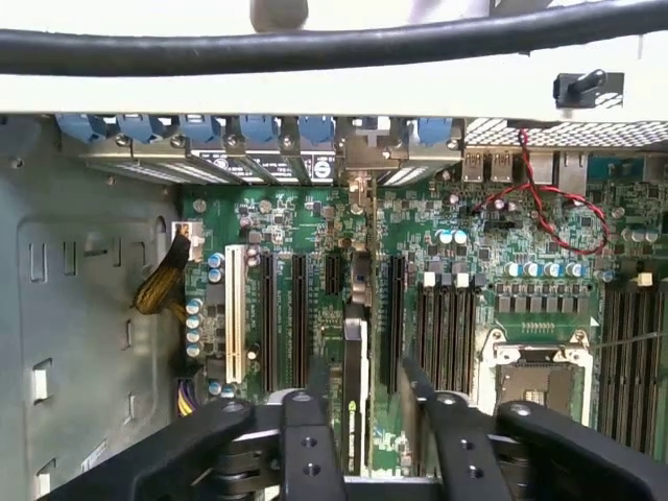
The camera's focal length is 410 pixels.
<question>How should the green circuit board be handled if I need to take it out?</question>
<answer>Power everything off, ground yourself against static, and hold the board only by its edges.</answer>
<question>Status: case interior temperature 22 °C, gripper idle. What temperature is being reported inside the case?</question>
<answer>It's 22 °C.</answer>
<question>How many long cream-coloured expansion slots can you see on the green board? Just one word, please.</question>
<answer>One</answer>
<question>Can you measure the motherboard at (314, 223) to the point at (450, 452)? I need it in centimetres. Format: JSON</question>
<answer>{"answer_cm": 19.6}</answer>
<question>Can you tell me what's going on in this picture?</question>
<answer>This is a view down into an open computer case with a green circuit board full of slots and small components. Dark gripper parts reach in from the bottom, and a thick black cable crosses the top. Some loose wires, including a thin red one, are also inside.</answer>
<question>Depth of the point at (196, 276) from the viewer? I need it in centimetres. Format: JSON</question>
<answer>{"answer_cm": 26.4}</answer>
